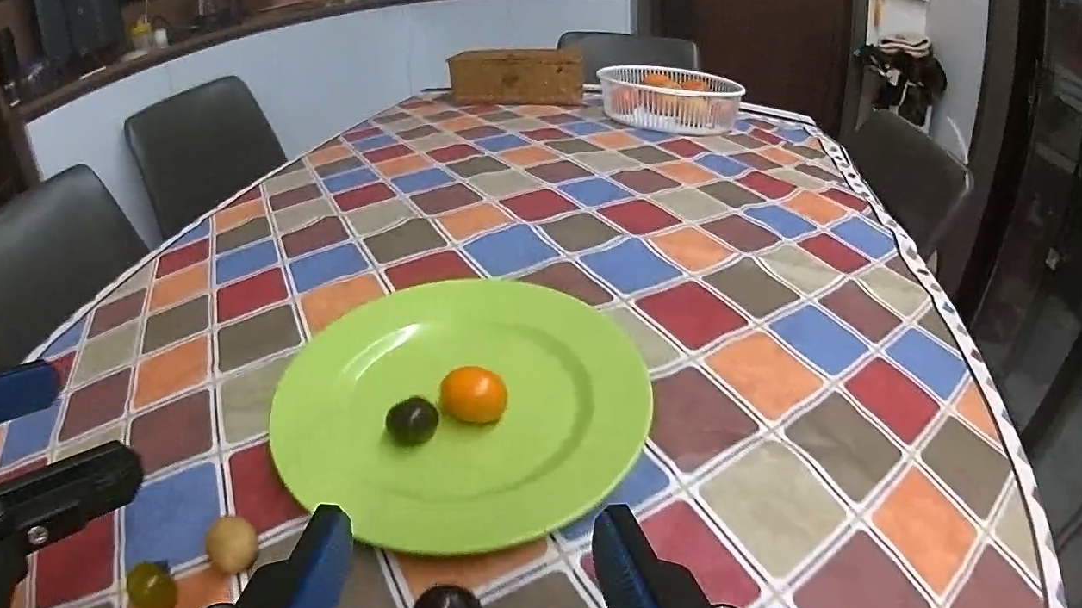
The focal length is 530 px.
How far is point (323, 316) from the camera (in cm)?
40.7
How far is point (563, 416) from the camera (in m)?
0.30
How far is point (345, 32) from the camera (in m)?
1.48
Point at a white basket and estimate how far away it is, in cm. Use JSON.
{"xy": [705, 110], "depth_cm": 73.0}
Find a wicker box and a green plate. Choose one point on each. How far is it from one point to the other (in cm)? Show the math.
Wicker box: pixel (514, 76), depth ~ 88.9 cm
Green plate: pixel (486, 487), depth ~ 26.5 cm
Offset in the image plane ~ 62.0 cm
Depth offset = 88.9 - 26.5 = 62.4 cm
Total distance = sqrt(offset in the image plane**2 + depth offset**2) = sqrt(62.0**2 + 62.4**2) = 88.0 cm
